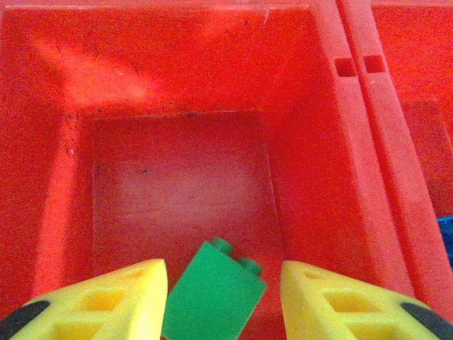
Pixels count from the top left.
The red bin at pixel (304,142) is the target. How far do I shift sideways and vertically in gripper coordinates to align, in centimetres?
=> right by 3.3cm / up by 3.3cm
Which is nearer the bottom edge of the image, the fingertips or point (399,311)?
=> point (399,311)
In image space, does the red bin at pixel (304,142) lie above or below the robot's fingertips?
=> above
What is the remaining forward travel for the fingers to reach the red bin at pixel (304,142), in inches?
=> 1.6in
